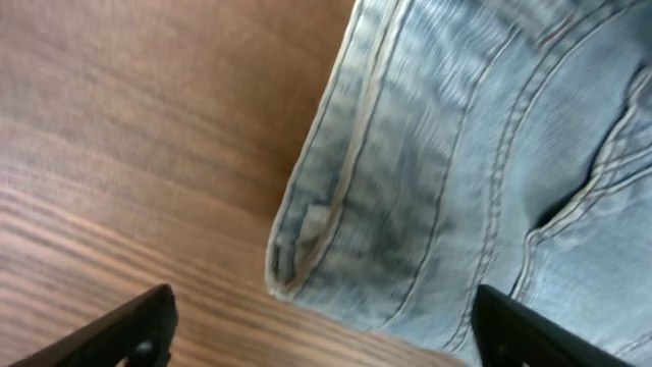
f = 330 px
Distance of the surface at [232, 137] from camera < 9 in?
yes

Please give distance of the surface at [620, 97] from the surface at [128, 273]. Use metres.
0.23

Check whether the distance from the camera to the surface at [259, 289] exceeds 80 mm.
yes

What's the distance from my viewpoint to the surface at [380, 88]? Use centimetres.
13

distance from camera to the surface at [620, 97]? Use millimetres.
154

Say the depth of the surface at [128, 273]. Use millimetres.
135

